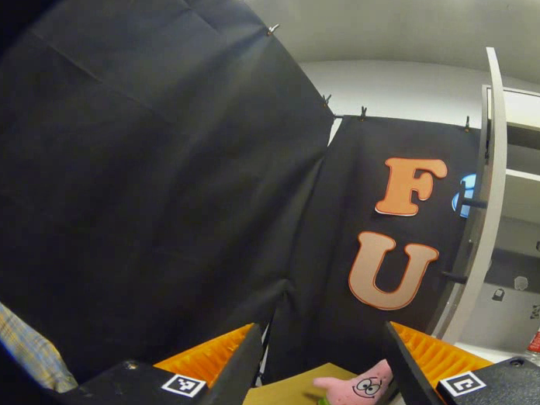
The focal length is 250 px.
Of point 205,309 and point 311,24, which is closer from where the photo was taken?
point 205,309

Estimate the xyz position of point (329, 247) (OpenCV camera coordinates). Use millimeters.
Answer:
(245, 217, 1001)

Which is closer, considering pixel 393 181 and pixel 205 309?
pixel 205 309

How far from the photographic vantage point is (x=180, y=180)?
63.4cm

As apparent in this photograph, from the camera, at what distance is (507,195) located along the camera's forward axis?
0.397 m

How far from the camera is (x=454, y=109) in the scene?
1.061 m

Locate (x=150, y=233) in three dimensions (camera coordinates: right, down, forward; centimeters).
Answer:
(-31.1, 8.5, 58.4)

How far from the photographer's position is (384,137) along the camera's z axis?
1.019 m

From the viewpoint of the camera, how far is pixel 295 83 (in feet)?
3.030

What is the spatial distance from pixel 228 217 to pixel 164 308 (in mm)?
380

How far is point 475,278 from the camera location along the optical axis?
159 millimetres

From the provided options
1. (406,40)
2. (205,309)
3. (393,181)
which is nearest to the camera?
(205,309)

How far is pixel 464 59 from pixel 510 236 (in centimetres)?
159.6

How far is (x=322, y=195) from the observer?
1.062m

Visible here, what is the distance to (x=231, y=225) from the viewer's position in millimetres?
802

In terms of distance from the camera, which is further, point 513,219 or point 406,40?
point 406,40

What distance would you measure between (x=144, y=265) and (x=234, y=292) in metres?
0.379

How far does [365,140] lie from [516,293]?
970mm

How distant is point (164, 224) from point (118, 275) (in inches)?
7.93

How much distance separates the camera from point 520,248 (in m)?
0.416

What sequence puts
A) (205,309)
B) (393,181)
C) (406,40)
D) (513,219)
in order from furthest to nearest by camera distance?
(406,40), (393,181), (205,309), (513,219)

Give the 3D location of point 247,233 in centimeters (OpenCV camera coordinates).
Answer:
(-8.1, 11.9, 84.9)

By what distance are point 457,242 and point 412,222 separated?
0.646ft
